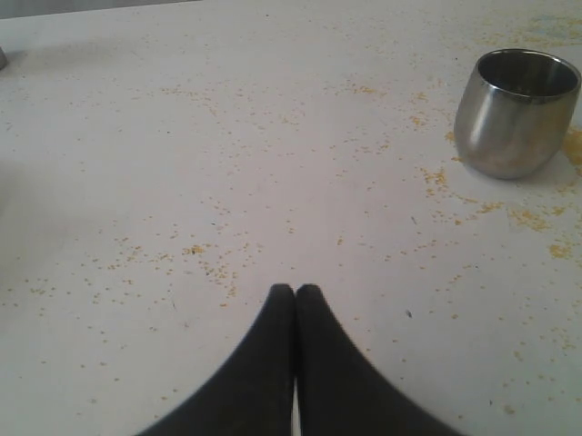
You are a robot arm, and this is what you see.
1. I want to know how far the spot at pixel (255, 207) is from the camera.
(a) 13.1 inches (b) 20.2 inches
(a)
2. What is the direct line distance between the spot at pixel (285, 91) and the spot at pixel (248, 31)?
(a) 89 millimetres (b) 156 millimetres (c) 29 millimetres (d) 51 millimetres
(b)
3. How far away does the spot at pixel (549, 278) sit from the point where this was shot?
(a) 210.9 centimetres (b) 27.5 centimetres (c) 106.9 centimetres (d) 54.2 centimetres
(b)
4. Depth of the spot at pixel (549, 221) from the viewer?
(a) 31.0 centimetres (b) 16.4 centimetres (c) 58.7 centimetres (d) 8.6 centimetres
(a)
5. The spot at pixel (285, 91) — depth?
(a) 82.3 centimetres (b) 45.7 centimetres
(b)
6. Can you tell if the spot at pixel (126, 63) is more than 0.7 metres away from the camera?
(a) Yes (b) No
(b)
